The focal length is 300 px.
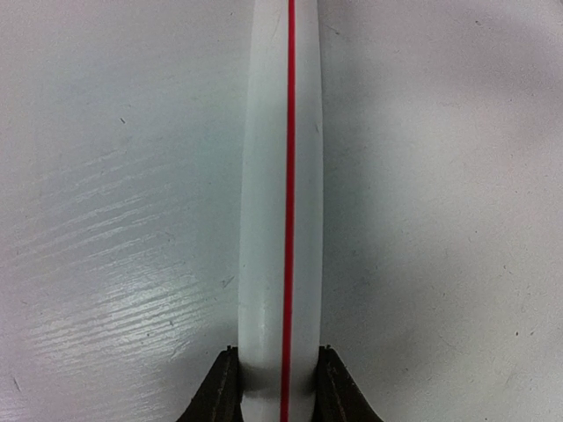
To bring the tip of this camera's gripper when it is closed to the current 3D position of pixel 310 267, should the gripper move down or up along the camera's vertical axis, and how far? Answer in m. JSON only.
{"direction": "up", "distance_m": 0.033}

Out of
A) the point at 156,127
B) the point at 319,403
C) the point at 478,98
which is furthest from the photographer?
the point at 478,98

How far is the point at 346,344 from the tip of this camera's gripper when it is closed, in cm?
2.6

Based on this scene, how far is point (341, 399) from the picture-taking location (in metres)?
0.065

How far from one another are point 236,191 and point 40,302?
0.294ft

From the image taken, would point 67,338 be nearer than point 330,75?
Yes

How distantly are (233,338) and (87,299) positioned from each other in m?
0.056

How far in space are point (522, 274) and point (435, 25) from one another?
0.147 m

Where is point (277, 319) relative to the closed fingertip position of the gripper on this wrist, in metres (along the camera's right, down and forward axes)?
(-0.001, -0.016, 0.001)

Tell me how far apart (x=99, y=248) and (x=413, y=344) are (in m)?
0.127

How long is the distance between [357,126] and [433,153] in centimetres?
3.8

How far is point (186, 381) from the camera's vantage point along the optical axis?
0.311ft

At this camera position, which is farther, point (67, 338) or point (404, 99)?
point (404, 99)

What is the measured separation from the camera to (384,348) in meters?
0.106

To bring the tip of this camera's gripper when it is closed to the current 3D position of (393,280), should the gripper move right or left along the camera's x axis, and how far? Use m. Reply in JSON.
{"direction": "right", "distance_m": 0.044}

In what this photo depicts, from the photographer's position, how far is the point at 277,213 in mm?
101

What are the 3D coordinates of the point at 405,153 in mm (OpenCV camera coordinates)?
(55, -24, 117)

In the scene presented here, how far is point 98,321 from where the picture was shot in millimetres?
93

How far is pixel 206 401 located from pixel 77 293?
0.214 ft

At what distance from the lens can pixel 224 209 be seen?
0.342 ft

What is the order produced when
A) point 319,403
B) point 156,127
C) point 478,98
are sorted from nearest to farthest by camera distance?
point 319,403 < point 156,127 < point 478,98

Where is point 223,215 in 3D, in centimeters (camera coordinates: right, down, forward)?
(-1.8, 0.1, 10.4)

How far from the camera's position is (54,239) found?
94 millimetres

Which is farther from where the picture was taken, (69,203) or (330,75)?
(330,75)

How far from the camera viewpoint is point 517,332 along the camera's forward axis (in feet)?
0.395

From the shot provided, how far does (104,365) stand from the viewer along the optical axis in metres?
0.091

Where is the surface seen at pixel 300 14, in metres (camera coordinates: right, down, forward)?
(0.011, -0.083, 0.110)
